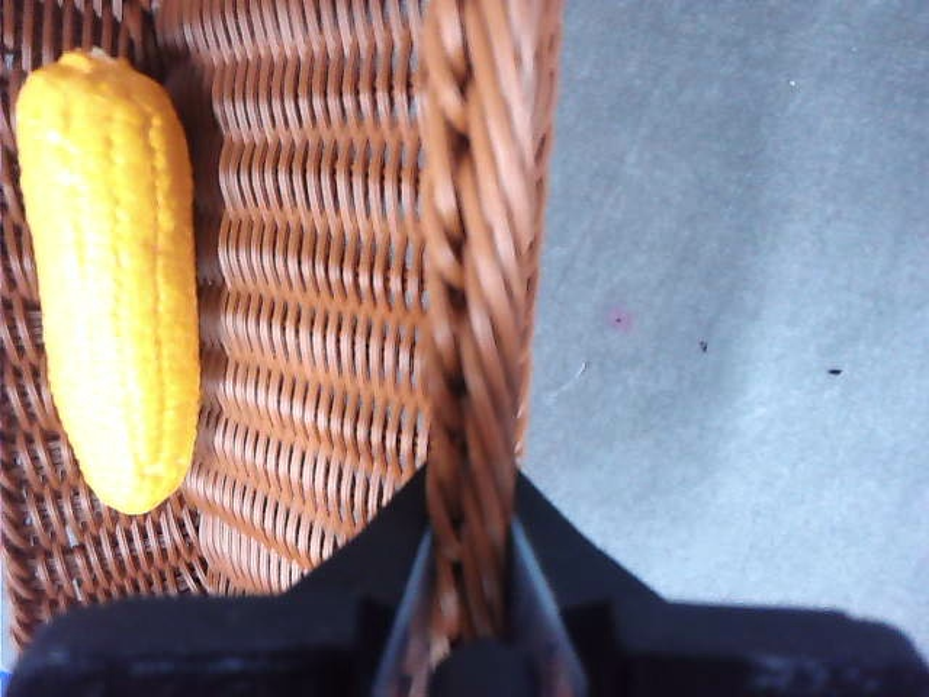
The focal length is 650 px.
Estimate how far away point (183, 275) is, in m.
0.199
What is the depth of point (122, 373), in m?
0.192
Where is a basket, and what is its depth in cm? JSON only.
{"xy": [479, 291], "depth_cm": 9.3}
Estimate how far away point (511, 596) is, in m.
0.088
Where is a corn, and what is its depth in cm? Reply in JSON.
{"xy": [109, 278], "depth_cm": 18.5}
